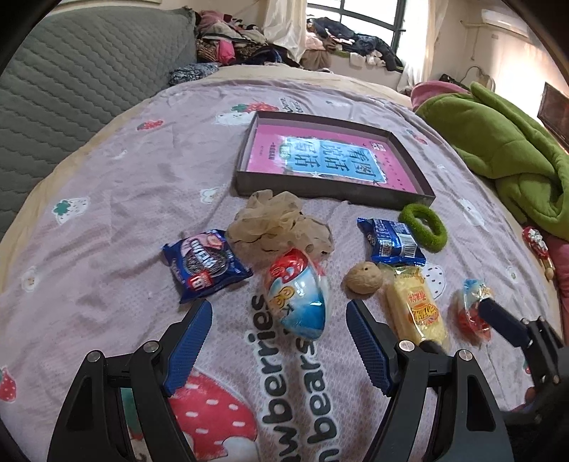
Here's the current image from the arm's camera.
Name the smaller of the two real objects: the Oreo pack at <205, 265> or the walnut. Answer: walnut
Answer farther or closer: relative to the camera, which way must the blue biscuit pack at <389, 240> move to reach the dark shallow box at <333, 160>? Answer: farther
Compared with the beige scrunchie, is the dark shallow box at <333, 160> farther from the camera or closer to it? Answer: farther
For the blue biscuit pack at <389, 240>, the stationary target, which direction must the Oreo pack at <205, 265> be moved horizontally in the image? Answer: right
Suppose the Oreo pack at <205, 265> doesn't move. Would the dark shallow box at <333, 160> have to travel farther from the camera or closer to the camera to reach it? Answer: closer
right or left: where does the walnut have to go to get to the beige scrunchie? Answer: left
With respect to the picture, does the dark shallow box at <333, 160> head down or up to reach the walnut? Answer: down
